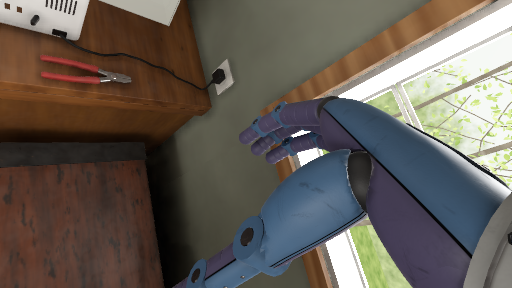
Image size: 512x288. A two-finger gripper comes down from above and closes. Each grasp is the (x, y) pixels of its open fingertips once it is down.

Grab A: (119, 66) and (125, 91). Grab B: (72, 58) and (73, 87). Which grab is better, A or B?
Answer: B

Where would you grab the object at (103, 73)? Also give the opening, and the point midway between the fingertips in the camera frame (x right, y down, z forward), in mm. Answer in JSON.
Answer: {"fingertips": [[89, 62], [91, 88]], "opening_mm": 70, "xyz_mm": [-390, -161, 547]}

